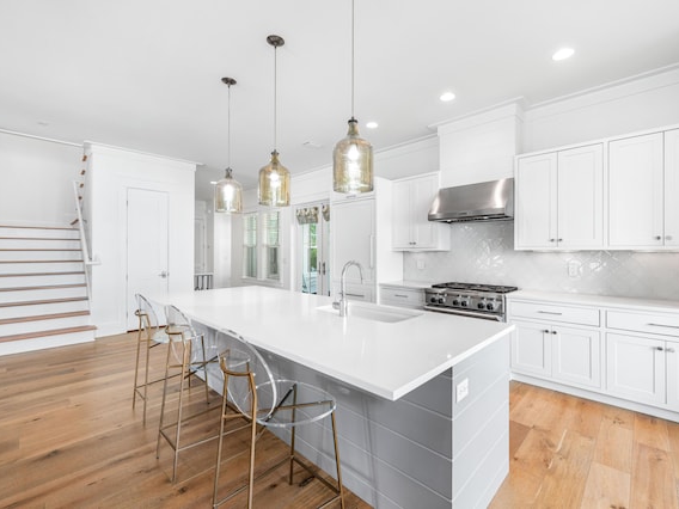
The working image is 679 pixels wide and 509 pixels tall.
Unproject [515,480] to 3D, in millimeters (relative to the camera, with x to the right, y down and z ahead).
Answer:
(980, 1256, 1840)

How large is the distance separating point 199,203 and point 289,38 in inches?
313

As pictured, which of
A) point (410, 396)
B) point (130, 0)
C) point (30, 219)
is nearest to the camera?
point (410, 396)

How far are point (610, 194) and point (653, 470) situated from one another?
205 centimetres

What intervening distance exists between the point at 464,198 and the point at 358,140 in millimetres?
2079

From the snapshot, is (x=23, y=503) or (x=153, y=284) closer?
(x=23, y=503)

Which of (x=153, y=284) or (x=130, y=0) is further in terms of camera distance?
(x=153, y=284)

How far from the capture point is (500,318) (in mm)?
3180

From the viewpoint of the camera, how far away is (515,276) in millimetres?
3615

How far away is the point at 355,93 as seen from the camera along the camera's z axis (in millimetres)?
3252

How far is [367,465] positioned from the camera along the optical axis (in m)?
1.68

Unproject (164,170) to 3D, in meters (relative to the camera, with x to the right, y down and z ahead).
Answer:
(-2.89, -1.40, 5.71)

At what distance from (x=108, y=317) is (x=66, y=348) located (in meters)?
0.74

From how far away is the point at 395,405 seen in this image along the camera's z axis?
1.54 metres

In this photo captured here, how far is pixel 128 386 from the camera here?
324cm

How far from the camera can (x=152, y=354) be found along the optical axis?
4.15 m

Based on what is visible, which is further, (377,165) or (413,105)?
(377,165)

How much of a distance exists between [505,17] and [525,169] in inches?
59.7

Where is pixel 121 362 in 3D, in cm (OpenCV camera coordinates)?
(-246, 122, 391)

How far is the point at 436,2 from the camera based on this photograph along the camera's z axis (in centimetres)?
207

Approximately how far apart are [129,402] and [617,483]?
3.47m

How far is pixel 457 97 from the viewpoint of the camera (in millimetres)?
3296

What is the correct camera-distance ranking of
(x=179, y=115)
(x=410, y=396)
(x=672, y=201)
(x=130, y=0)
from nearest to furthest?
(x=410, y=396) < (x=130, y=0) < (x=672, y=201) < (x=179, y=115)
